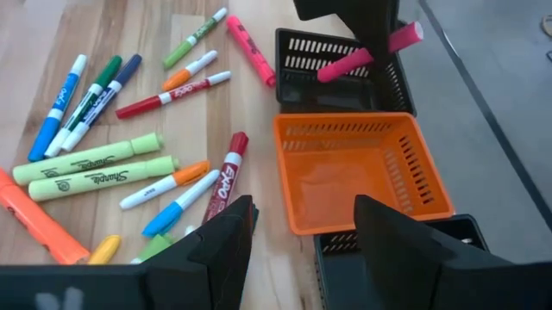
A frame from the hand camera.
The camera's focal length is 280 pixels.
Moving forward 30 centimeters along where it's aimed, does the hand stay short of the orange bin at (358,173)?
nope
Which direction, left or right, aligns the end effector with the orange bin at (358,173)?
Pretty sure it's right.
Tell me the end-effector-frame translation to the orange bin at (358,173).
Move the gripper 8.0 centimeters to the right, 7.2 centimeters down and 19.0 centimeters forward.
